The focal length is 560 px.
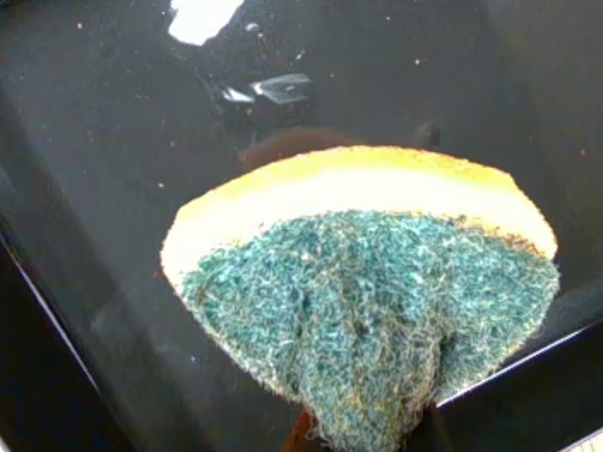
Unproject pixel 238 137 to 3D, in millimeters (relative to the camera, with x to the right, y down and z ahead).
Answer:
(-19, -27, 174)

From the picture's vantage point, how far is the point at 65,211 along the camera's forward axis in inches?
6.96

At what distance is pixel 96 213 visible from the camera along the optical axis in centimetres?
17.7

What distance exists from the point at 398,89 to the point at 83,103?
0.094 m

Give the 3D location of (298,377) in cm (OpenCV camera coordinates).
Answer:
(0.0, 2.1, 8.0)

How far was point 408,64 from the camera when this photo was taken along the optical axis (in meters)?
0.171

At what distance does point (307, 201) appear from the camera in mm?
74

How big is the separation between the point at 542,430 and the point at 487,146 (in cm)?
9.1

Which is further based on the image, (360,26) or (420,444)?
(360,26)

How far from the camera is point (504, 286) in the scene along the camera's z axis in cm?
7.6

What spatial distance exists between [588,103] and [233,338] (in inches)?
5.95

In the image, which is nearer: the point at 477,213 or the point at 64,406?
the point at 477,213

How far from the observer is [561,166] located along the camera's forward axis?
0.587 feet

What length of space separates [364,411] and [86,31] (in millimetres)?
141

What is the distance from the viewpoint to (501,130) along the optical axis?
0.577ft

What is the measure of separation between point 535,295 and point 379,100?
10.8cm

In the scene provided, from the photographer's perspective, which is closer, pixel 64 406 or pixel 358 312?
pixel 358 312

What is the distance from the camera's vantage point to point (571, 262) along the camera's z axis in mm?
185

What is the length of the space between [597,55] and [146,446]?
0.198m

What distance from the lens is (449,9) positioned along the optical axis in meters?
0.168

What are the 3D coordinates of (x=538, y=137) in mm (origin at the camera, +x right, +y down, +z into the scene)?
(79, -29, 177)
